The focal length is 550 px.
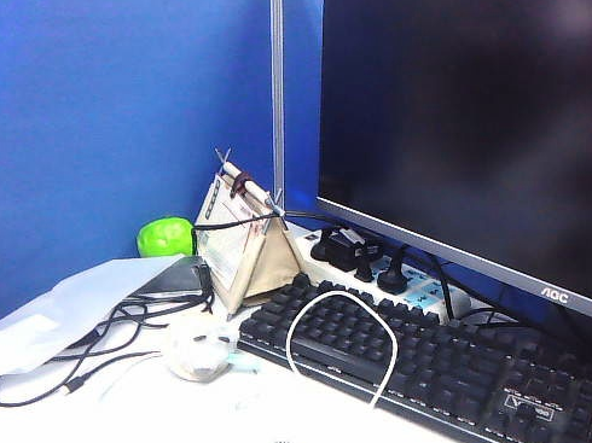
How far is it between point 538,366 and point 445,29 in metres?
0.34

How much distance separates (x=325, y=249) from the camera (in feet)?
2.47

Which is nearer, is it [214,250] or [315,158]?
[214,250]

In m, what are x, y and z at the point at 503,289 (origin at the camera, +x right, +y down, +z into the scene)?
(0.266, 0.087, 0.688)

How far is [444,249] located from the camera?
0.56 m

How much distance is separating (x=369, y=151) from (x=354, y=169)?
0.03m

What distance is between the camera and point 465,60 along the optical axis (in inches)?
19.28

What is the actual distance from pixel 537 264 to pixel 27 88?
1.879 feet

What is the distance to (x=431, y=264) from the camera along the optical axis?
0.72m

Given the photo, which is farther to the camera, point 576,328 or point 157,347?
point 157,347

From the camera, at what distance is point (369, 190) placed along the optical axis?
619mm

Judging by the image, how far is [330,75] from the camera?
61.5cm

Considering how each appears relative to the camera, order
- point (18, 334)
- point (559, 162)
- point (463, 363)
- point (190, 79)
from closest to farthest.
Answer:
point (559, 162) < point (463, 363) < point (18, 334) < point (190, 79)

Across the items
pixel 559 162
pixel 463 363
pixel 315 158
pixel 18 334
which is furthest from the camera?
pixel 315 158

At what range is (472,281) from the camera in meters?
0.71

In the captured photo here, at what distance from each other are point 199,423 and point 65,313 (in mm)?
222

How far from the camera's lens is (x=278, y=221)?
66.8 centimetres

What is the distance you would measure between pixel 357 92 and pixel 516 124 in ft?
0.60

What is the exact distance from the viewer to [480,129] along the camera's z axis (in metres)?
0.50

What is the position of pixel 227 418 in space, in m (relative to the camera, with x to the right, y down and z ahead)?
(-0.067, 0.193, 0.537)

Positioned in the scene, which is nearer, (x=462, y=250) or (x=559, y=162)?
(x=559, y=162)

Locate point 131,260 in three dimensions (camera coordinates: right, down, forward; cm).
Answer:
(-21.7, 5.2, 74.1)

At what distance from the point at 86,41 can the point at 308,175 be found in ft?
1.29
